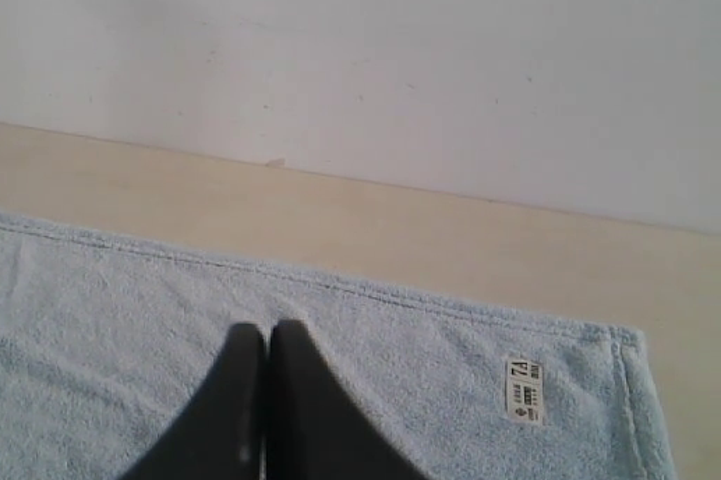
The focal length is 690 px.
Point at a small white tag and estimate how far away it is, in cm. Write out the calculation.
Pixel: (523, 380)
Edges: (505, 391), (543, 391)
Size in pixels = 543 − 505 = 38 px
Physical size ≈ 2.3 cm
Depth = focal length × physical size ÷ size in pixels = 690 × 2.3 ÷ 38 = 41.8 cm
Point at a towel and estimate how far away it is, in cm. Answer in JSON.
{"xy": [13, 355], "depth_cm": 44.0}
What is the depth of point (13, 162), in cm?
68.0
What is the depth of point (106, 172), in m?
0.669
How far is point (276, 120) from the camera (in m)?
0.669
